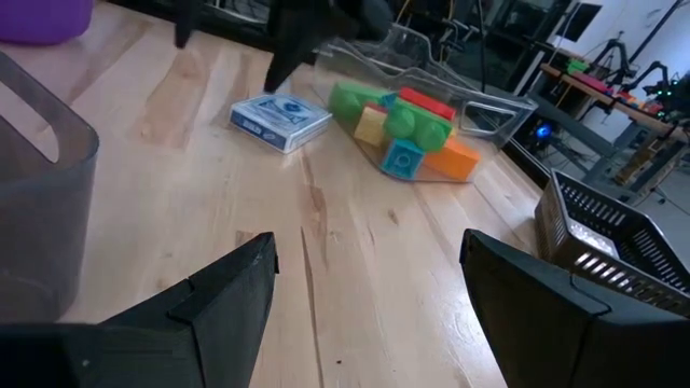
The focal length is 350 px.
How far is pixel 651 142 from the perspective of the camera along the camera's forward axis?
2840 mm

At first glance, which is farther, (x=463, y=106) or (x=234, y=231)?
(x=463, y=106)

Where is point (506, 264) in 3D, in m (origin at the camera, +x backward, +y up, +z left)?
(-0.082, -0.017, -0.038)

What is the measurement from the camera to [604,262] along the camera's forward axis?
0.27m

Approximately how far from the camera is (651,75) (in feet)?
9.75

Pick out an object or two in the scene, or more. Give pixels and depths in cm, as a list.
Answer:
- small blue-and-white card box [279, 122]: 33.0 cm

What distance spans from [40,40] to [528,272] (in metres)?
0.41

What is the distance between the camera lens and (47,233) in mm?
117

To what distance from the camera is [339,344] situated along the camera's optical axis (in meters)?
0.19

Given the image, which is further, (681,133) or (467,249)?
(681,133)

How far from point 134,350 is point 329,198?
24.8 cm

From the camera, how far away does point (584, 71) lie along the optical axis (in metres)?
3.16

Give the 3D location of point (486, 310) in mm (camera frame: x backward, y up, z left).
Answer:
(-91, -32, -37)

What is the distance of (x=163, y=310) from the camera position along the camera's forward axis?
0.06m

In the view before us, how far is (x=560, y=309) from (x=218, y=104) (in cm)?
35.0

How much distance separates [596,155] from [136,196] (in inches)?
146.20

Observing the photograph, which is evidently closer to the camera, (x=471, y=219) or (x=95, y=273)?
(x=95, y=273)

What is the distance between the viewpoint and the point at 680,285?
0.29m
